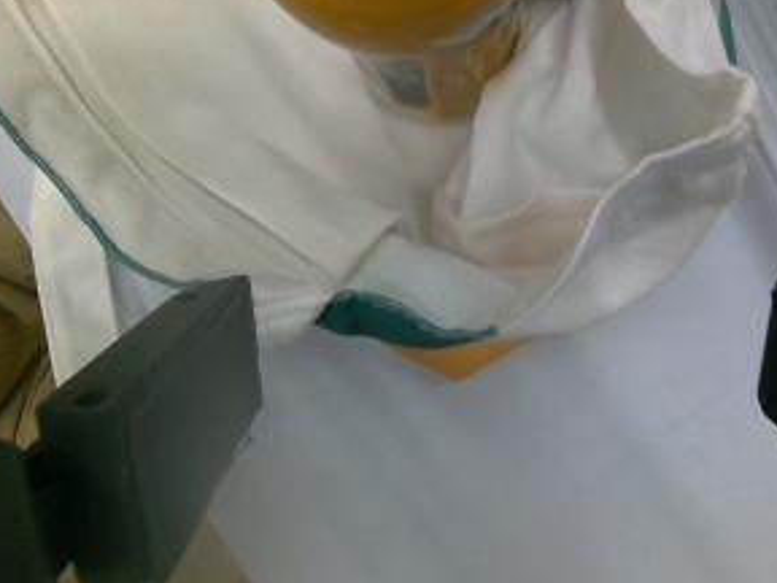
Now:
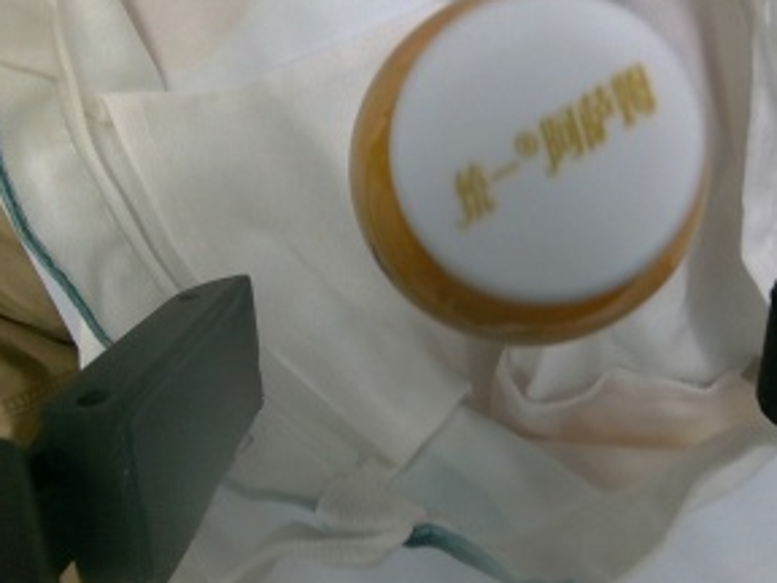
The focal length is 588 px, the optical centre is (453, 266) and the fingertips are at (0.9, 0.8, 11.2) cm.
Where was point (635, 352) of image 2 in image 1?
[556, 160]
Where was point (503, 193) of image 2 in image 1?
out of view
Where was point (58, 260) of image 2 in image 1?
out of view
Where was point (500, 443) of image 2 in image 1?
[434, 262]
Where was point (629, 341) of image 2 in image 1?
[548, 147]
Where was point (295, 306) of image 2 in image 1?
[228, 152]
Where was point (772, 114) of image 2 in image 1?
out of view
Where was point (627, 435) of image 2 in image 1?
[560, 253]
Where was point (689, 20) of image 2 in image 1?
out of view
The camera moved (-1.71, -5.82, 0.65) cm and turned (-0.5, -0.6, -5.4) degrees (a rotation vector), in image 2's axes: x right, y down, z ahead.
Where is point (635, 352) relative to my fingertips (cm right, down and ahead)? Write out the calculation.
Same point in image 1: (556, 160)
Lens distortion: small
With the camera's turn undone = (556, 160) rotated by (0.5, 0.6, 5.4) degrees = (572, 165)
Disparity in y = 165 − 352 = -187 px
Pixels from centre = 165 − 266 = -101 px
Depth = (focal length × move down − pixels from centre × move ahead) / disparity = (588 × (-5.82) − (-101) × 0.65) / (-187) = (-3422.16 − (-65.65)) / (-187) = -3356.51 / (-187) = 17.9 cm
Right of the camera = (x − centre x) × depth / focal length = (635 − 453) × 17.9 / 588 = 5.5 cm
Down from the camera = (y − centre y) × depth / focal length = (352 − 266) × 17.9 / 588 = 2.6 cm
From the fingertips = (right, down, depth) − fingertips = (5.5, 2.6, 17.9) − (0.9, 0.8, 11.2) = (4.6, 1.8, 6.7) cm
Would closing now pinch that exact spot? no
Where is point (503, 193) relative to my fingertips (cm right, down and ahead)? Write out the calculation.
Same point in image 1: out of view, so can't triangulate
Estimated depth ≈ 10.0 cm
Right of the camera = (x − centre x) × depth / focal length = (503 − 453) × 10.0 / 588 = 0.9 cm
Down from the camera = (y − centre y) × depth / focal length = (193 − 266) × 10.0 / 588 = -1.2 cm
From the fingertips = (right, down, depth) − fingertips = (0.9, -1.2, 10.0) − (0.9, 0.8, 11.2) = (0.0, -2.0, -1.2) cm
Would closing now pinch that exact spot? no
